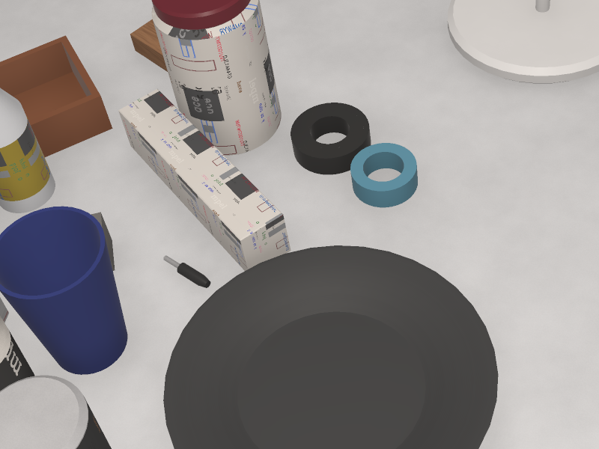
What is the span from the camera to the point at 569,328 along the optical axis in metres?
0.746

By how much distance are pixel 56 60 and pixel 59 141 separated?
0.312ft

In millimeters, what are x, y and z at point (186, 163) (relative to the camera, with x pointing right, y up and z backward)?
(-87, 47, -837)

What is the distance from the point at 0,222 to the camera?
88.2cm

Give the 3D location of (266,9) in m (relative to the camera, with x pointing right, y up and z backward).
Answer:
(-0.031, 0.203, -1.020)

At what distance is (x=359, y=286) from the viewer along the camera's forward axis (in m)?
0.779

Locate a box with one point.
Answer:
(205, 181)

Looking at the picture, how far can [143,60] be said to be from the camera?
993mm

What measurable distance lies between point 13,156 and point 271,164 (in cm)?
20.5

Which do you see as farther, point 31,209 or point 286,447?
point 31,209

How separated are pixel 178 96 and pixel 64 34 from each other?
228 mm

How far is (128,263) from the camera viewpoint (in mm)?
836

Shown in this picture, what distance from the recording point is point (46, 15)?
1.058m

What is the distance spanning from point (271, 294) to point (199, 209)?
98mm

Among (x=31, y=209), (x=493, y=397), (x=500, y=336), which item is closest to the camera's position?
(x=493, y=397)

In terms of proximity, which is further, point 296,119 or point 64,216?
point 296,119

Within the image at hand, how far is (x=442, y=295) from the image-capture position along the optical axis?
0.756m

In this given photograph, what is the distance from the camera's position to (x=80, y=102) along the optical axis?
0.908 m
